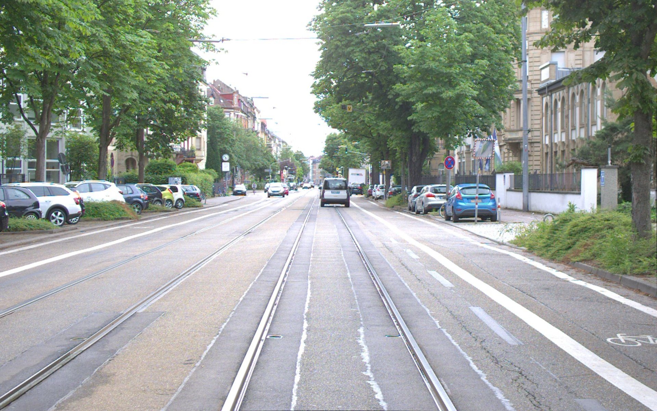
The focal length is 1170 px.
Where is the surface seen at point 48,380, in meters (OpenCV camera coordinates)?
(-2.18, 1.39, 9.19)

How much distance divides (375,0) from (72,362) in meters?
57.8

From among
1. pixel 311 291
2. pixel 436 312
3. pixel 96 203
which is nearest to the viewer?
pixel 436 312

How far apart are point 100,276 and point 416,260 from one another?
22.1ft

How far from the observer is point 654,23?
2076cm

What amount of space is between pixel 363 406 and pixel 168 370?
2195mm

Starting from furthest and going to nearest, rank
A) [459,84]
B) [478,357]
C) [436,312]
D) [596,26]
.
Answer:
[459,84] > [596,26] > [436,312] > [478,357]

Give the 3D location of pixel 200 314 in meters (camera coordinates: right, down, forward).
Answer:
(-1.45, 1.29, 13.54)

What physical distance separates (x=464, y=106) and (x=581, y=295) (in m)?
36.1

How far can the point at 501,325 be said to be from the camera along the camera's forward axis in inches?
498

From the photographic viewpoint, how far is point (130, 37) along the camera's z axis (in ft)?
150

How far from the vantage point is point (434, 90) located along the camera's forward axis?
51612mm

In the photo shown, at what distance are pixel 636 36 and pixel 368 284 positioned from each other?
7.65m

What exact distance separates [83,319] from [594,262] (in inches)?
473

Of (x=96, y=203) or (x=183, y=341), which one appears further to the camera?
(x=96, y=203)

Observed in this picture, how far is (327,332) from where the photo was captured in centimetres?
1202

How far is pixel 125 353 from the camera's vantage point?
10.5 m

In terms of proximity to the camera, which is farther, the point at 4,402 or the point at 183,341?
the point at 183,341

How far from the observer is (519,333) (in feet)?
39.8

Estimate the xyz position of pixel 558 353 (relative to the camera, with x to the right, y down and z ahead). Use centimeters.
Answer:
(213, 139, 1075)

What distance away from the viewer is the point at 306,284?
58.0ft

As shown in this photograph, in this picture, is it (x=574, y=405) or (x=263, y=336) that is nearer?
(x=574, y=405)

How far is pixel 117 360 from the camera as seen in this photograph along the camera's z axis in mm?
10132
